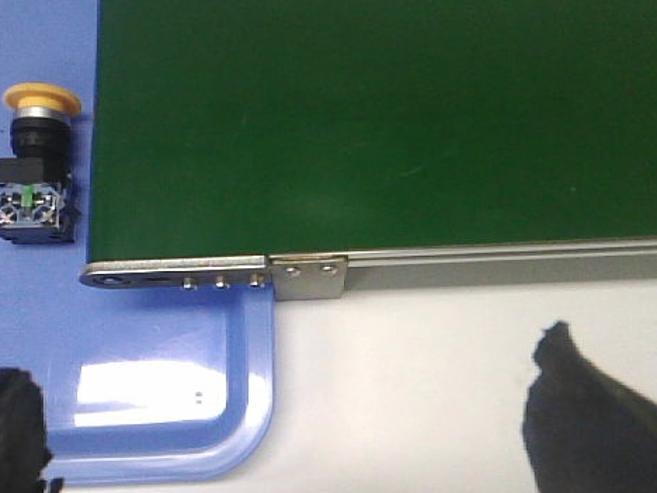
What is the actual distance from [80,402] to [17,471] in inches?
10.09

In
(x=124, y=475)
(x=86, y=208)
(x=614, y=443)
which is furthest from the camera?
(x=86, y=208)

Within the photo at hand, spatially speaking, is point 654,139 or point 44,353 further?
point 44,353

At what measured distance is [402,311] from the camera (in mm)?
349

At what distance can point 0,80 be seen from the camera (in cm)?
38.2

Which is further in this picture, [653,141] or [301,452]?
[301,452]

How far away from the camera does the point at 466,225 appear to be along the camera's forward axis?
11.53 inches

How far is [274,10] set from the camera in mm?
322

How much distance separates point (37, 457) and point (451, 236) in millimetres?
218

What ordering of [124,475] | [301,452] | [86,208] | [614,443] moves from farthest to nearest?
1. [86,208]
2. [301,452]
3. [124,475]
4. [614,443]

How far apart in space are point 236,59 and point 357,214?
93 millimetres

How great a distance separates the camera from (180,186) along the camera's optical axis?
0.969 feet

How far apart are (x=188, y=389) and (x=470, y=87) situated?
0.194m

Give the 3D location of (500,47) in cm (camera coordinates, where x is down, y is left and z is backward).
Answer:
(-9.0, -7.7, -31.7)

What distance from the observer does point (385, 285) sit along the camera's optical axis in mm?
344

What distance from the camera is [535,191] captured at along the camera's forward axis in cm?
29.7

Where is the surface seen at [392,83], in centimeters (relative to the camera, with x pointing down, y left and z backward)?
(-7.3, -2.8, -31.2)

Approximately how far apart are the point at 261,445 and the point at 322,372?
0.148ft

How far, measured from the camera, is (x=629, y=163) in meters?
0.301

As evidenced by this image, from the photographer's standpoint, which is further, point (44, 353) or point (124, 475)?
point (44, 353)

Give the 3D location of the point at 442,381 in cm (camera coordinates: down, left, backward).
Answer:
(6.6, -5.5, -33.9)

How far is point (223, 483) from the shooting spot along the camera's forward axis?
0.323 meters

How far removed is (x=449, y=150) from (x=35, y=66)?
0.242 meters
